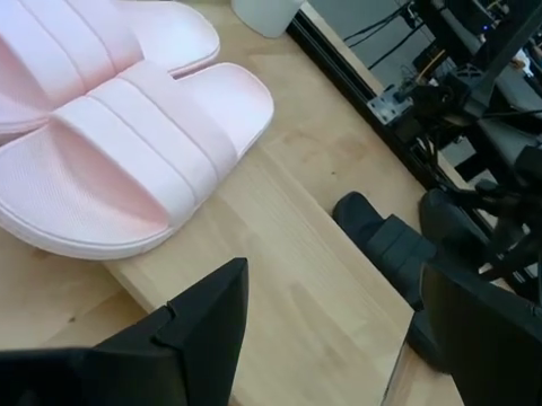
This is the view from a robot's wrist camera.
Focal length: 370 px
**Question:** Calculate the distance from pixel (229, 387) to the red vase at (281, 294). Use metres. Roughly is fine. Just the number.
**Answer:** Not visible.

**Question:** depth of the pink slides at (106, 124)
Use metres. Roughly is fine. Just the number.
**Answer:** 0.22

